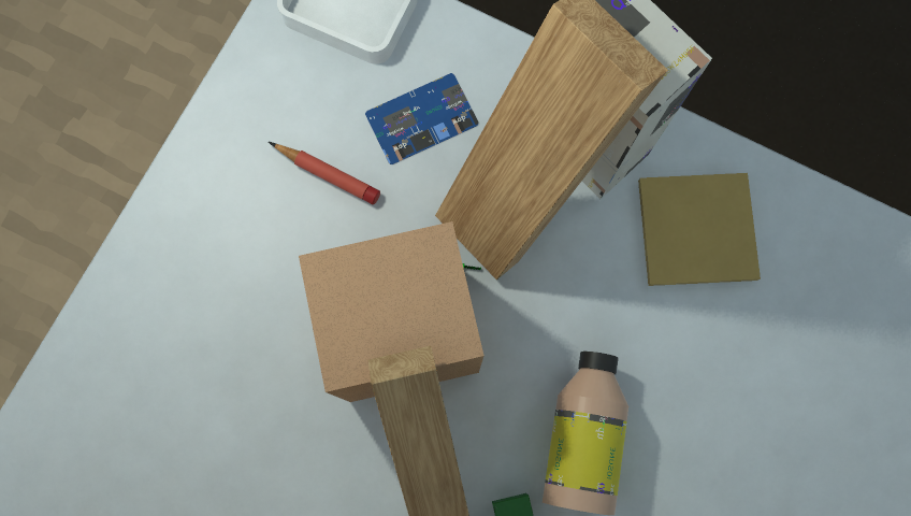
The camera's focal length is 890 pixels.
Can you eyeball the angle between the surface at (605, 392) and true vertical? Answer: 55 degrees
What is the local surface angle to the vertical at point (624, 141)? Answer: 0 degrees
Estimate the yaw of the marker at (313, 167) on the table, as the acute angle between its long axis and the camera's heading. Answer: 62 degrees
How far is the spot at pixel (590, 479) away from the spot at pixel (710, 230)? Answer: 24 cm
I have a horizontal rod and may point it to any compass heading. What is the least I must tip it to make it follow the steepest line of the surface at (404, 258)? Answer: 0 degrees
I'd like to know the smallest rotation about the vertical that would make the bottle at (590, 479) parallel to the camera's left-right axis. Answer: 80 degrees
